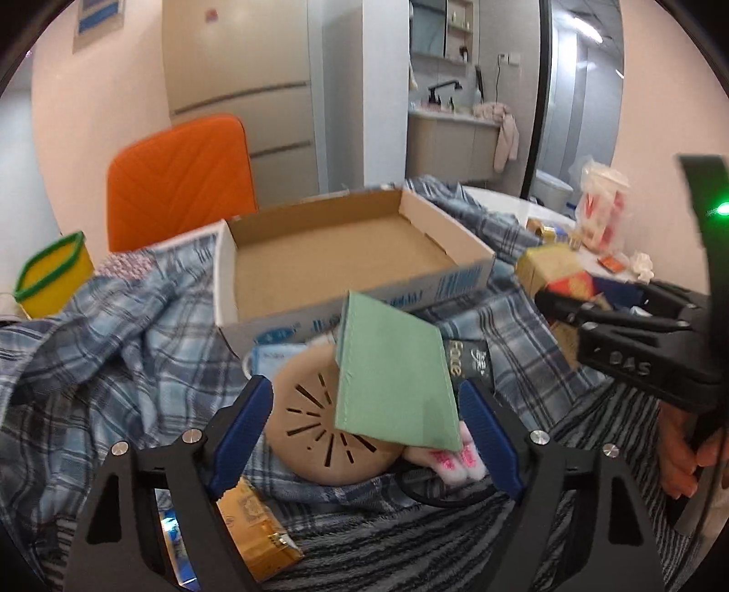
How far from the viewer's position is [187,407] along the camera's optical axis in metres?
0.164

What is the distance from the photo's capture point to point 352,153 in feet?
4.024

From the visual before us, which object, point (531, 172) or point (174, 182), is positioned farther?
point (531, 172)

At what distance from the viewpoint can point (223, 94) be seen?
2.151 feet

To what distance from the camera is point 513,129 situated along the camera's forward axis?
1336mm

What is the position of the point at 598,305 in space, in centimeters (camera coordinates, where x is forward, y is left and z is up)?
(11.4, -13.0, -0.1)

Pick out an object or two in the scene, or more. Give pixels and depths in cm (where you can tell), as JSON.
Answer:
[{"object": "black pack", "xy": [469, 364], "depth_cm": 17.7}, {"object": "empty cardboard box", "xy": [337, 260], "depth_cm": 29.9}, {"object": "yellow bin", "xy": [50, 278]}, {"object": "orange chair", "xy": [182, 173], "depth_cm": 38.7}, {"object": "gold-and-blue pack", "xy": [255, 524], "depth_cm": 8.3}, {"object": "tilted green pack", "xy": [392, 378], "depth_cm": 13.6}]

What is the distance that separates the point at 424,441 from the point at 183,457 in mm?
99

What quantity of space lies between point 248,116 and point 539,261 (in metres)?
1.003

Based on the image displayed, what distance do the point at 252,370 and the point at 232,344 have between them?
40 mm

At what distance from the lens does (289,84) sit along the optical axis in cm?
74.3

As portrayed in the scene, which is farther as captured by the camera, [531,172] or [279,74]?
[531,172]

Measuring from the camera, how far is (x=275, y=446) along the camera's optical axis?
0.434 feet

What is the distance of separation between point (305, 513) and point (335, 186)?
5.354 ft

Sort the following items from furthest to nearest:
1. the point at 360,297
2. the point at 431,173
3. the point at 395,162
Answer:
the point at 431,173 > the point at 395,162 > the point at 360,297

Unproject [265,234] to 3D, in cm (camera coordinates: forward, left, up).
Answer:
(32.7, 12.1, 8.7)

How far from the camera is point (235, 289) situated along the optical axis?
0.857 ft

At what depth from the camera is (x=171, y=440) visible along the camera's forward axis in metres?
0.145
